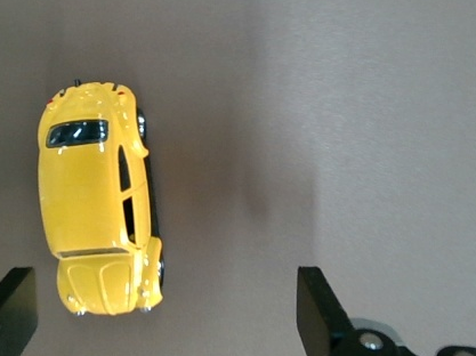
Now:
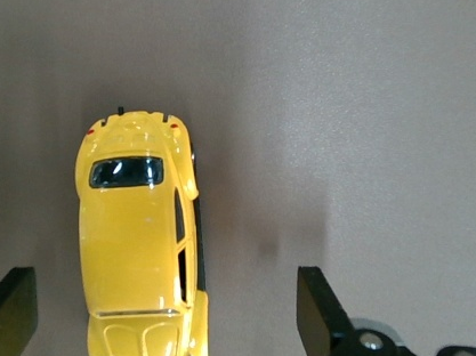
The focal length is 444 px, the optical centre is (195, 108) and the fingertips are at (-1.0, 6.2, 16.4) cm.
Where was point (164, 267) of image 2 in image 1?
[111, 212]
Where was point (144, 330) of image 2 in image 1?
[100, 268]
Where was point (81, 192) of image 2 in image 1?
[41, 153]
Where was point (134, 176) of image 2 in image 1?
[83, 136]
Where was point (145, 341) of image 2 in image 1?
[102, 279]
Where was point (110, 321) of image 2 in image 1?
[71, 261]
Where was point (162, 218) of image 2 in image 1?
[107, 170]
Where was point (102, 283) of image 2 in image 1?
[61, 228]
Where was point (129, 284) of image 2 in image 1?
[83, 228]
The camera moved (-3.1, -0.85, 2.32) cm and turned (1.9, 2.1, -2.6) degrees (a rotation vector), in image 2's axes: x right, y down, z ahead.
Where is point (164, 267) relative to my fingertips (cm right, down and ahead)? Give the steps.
In image 1: (111, 212)
Lens distortion: small
Corrected for the turn = (111, 212) rotated by (-1.9, -2.1, 2.6) degrees = (88, 224)
Shift in x = 88 − 164 = -76 px
Pixels from centre = 88 − 195 = -107 px
Depth = (focal length × move right − pixels from centre × move ahead) / shift = (444 × (-3.1) − (-107) × 2.32) / (-76) = (-1376.4 − (-248.24)) / (-76) = -1128.16 / (-76) = 14.8 cm
Right of the camera = (x − centre x) × depth / focal length = (164 − 195) × 14.8 / 444 = -1.0 cm
Down from the camera = (y − centre y) × depth / focal length = (267 − 108) × 14.8 / 444 = 5.3 cm
Offset = (right, down, depth) − fingertips = (-1.0, 5.3, 14.8) − (-1.0, 6.2, 16.4) = (0.0, -0.9, -1.6) cm
Between the fingers? maybe
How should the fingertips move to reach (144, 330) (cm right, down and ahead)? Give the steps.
In image 1: (100, 268)
Lens distortion: small
Corrected for the turn = (100, 268) rotated by (-1.9, -2.1, 2.6) degrees = (74, 281)
Shift in x = 74 − 144 = -70 px
Pixels from centre = 74 − 195 = -121 px
Depth = (focal length × move right − pixels from centre × move ahead) / shift = (444 × (-3.1) − (-121) × 2.32) / (-70) = (-1376.4 − (-280.72)) / (-70) = -1095.68 / (-70) = 15.7 cm
Right of the camera = (x − centre x) × depth / focal length = (144 − 195) × 15.7 / 444 = -1.8 cm
Down from the camera = (y − centre y) × depth / focal length = (330 − 108) × 15.7 / 444 = 7.8 cm
Offset = (right, down, depth) − fingertips = (-1.8, 7.8, 15.7) − (-1.0, 6.2, 16.4) = (-0.8, 1.6, -0.7) cm
Between the fingers? maybe
